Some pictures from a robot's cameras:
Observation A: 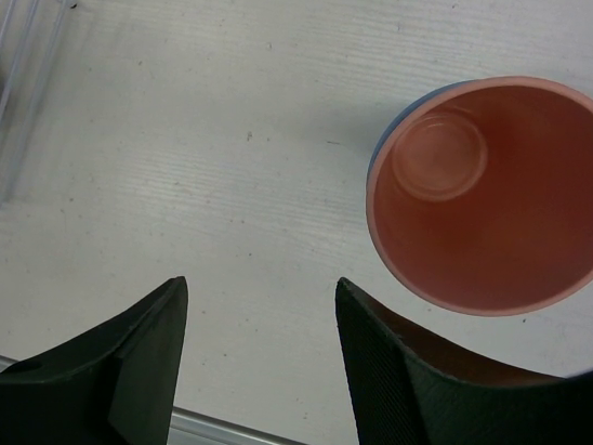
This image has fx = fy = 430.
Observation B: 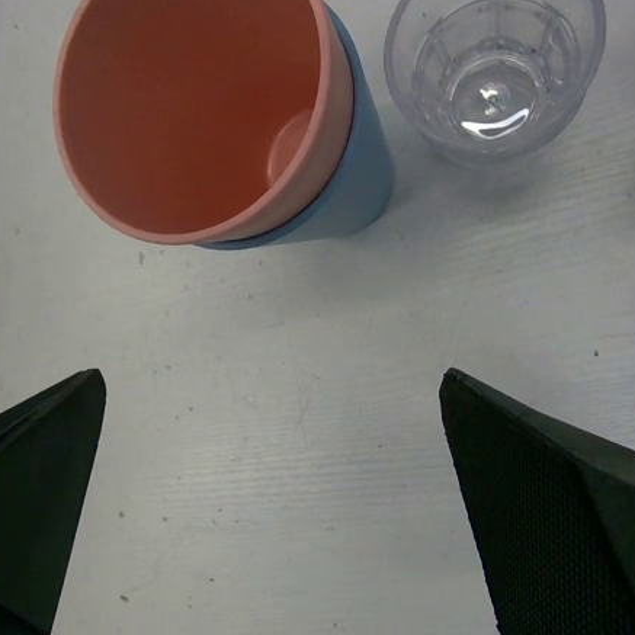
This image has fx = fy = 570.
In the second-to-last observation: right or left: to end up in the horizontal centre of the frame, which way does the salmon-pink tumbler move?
left
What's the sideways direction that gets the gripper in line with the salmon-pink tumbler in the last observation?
left
